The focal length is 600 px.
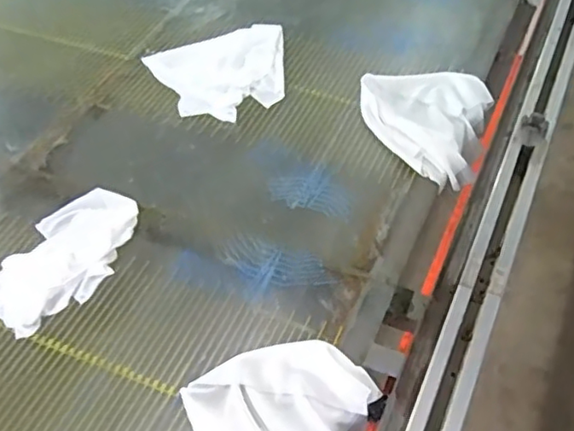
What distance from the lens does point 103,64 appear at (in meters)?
1.054

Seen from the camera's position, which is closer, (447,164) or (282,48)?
(447,164)

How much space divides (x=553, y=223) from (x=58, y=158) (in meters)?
1.272

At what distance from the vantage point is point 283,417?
0.613 metres

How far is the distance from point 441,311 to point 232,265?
262 mm

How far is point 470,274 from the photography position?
666 millimetres

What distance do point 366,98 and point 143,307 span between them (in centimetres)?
43.2

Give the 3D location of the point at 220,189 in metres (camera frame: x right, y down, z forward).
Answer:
(-0.085, -0.033, 0.826)

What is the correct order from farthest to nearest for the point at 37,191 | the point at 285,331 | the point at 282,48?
the point at 282,48 → the point at 37,191 → the point at 285,331

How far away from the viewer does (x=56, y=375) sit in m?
0.690

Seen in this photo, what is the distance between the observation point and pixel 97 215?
31.95 inches

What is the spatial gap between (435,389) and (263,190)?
35.7cm

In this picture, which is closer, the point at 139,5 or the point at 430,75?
the point at 430,75

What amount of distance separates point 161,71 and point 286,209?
347 mm

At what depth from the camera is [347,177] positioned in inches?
32.40

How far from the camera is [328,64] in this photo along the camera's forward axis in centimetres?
98.3

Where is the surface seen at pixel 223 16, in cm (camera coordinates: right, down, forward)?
(-10.4, -34.4, 109.6)

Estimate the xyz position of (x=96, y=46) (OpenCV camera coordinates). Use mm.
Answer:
(-312, -281, 1085)

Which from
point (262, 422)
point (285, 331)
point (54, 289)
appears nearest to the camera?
point (262, 422)

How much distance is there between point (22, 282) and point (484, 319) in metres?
0.542

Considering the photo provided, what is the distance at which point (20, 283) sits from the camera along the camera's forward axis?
761 mm

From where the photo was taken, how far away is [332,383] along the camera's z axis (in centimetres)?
62.5

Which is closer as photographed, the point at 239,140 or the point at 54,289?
the point at 54,289
